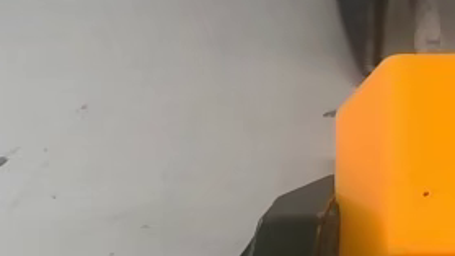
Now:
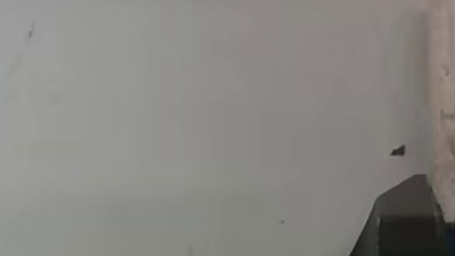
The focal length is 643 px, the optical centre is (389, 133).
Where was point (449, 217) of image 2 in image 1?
on the gripper
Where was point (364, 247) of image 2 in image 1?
on the gripper
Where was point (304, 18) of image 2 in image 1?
out of view
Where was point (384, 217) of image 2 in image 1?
on the gripper
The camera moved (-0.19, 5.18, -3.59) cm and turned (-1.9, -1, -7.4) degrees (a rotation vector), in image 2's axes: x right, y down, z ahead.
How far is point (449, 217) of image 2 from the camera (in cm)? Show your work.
In image 1: it moves with the camera, so can't triangulate
Depth ≈ 8.8 cm
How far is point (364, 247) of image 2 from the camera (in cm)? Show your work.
In image 1: it moves with the camera, so can't triangulate
Depth ≈ 7.6 cm
